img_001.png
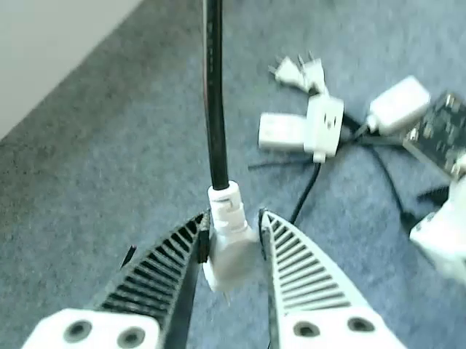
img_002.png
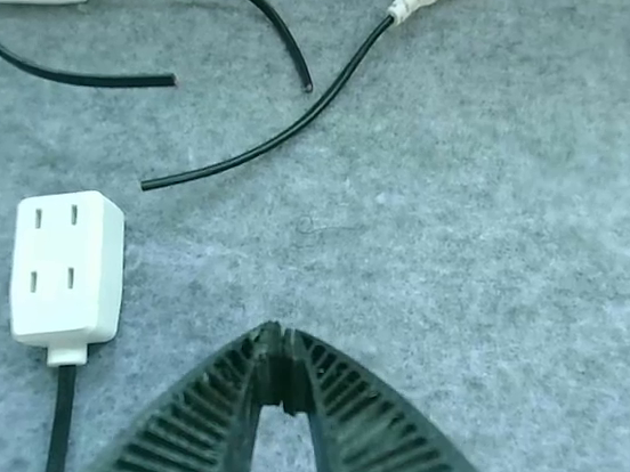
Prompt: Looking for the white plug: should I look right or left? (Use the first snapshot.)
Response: Right.

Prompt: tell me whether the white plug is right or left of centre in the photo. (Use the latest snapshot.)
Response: Left.

